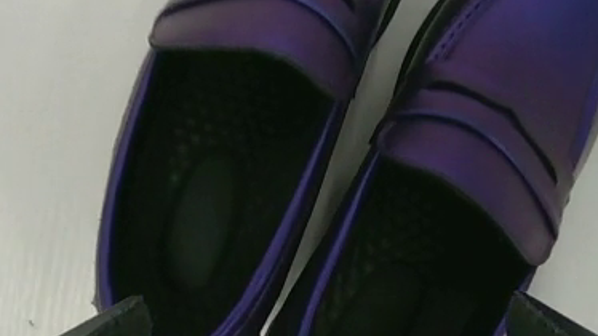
### Please say whether the purple shoe seen at (389, 327) lies to the right of the robot's hand.
A. Yes
B. No
A.

### How far should I advance the hand so its fingertips are level with the purple shoe seen at (389, 327)?
A. 1.3 in
B. 0.8 in
C. 2.0 in
D. 3.1 in
C.

